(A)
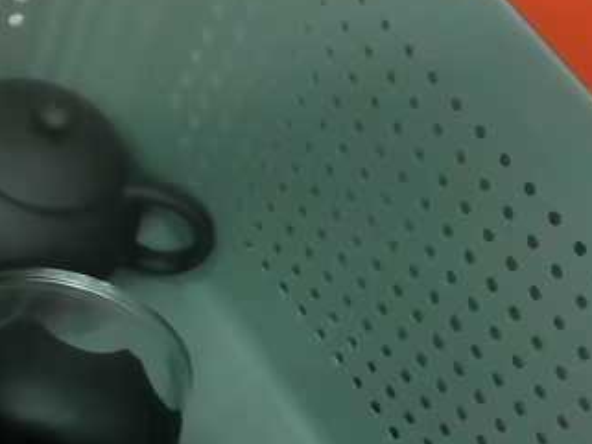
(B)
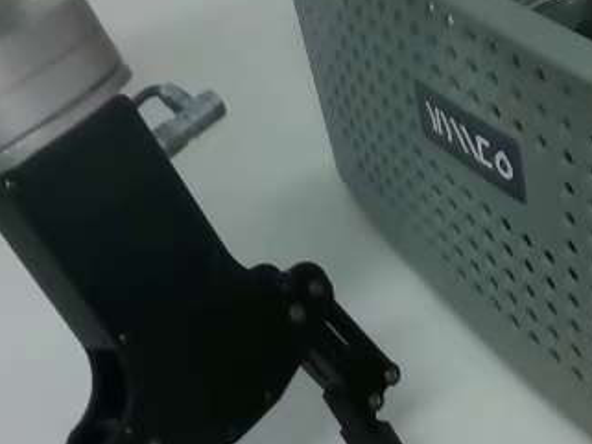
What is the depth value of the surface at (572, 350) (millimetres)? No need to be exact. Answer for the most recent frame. 340 mm
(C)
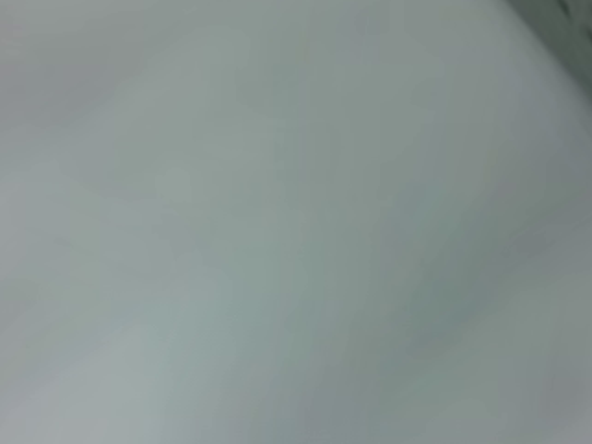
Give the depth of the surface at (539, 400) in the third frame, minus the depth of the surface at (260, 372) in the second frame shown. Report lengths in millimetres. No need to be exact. -42 mm
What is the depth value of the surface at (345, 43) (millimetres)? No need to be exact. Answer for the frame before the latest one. 401 mm
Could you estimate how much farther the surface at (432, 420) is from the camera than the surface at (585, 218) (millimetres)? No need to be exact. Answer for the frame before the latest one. 91 mm
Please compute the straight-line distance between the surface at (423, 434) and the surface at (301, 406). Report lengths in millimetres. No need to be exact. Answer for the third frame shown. 30 mm
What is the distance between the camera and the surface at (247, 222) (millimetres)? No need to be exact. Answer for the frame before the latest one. 497 mm
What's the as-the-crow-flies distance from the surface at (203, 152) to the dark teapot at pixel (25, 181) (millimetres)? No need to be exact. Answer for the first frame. 67 mm
